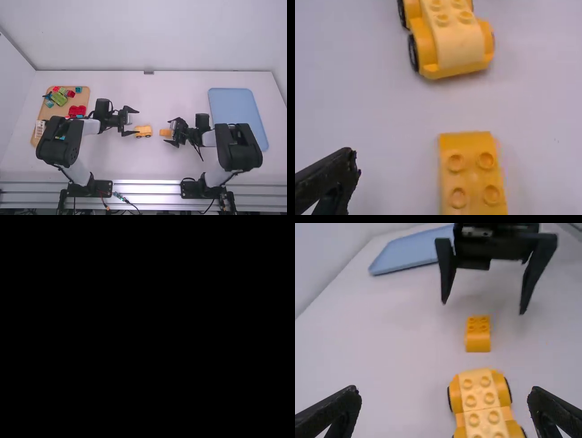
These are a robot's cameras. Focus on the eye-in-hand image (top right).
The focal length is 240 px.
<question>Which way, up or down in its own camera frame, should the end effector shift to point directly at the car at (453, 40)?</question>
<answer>Looks like up.</answer>
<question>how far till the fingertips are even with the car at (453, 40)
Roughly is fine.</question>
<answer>That'd be 8 cm.</answer>
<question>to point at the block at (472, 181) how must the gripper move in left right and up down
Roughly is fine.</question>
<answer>The move is 0 cm to the right and 3 cm down.</answer>
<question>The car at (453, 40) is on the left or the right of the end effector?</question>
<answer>Hmm, left.</answer>
